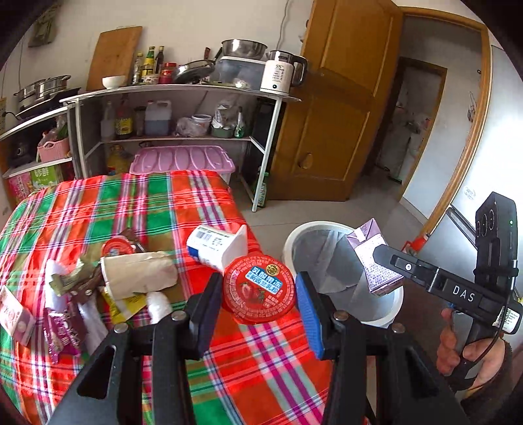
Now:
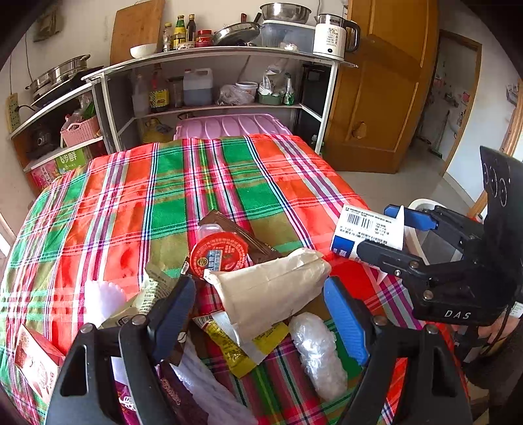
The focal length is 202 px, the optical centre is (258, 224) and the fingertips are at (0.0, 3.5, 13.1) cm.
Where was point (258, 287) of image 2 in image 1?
[121, 265]
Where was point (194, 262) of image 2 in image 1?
[103, 255]
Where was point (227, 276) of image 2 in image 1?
[108, 258]
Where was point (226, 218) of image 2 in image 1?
[133, 233]
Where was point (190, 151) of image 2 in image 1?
[125, 184]
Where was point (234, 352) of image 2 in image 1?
[113, 306]
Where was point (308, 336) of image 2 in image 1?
[152, 302]
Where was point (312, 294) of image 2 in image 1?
[163, 281]
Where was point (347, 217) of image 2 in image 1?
[196, 233]
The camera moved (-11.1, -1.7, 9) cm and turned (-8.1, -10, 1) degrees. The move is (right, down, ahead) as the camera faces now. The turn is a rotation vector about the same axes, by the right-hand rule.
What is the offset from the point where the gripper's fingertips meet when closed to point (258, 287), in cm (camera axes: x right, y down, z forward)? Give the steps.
Same point in image 1: (121, 265)
Lens distortion: too large to triangulate
Estimated depth ≈ 11.3 cm
Right of the camera = (x - centre x) · depth / focal length = (258 - 258) · 11.3 / 202 = 0.0 cm
Down from the camera = (y - centre y) · depth / focal length = (287 - 224) · 11.3 / 202 = 3.5 cm
From the fingertips = (right, down, depth) - fingertips = (0.0, 3.5, 11.3) - (0.0, 3.5, 13.1) = (0.0, 0.0, -1.8) cm
Would the fingertips close on that exact spot? yes
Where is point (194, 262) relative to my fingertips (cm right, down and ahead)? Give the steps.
Same point in image 1: (103, 255)
Lens distortion: too large to triangulate
Estimated depth ≈ 14.6 cm
Right of the camera ≈ -4.9 cm
Down from the camera ≈ 2.8 cm
From the fingertips = (right, down, depth) - fingertips = (-4.9, 2.8, 14.6) - (0.0, 3.5, 13.1) = (-4.9, -0.7, 1.5) cm
Would the fingertips close on that exact spot? no
